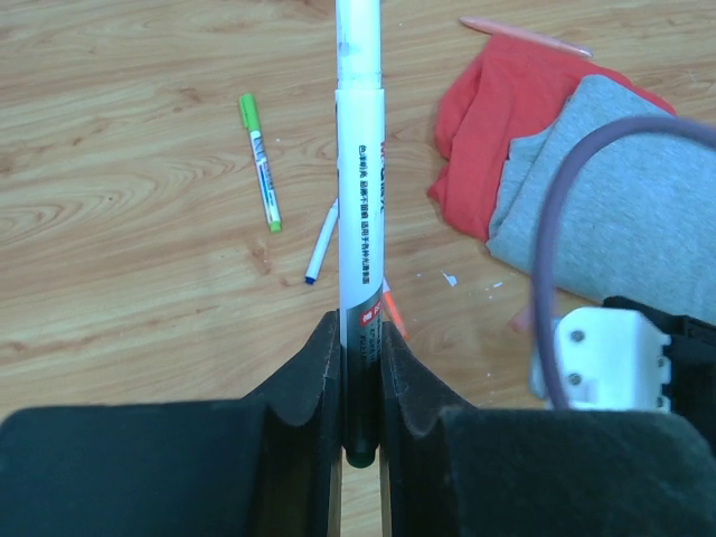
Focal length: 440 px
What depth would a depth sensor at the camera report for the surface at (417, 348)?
368 mm.
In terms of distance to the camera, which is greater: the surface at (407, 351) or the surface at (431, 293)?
The surface at (431, 293).
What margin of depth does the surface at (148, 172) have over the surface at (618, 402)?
207 mm.
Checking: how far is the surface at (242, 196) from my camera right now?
397 mm.
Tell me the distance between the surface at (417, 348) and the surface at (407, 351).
263 mm.
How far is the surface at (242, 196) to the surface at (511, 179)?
240 mm.
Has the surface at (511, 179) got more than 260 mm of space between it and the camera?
Yes.
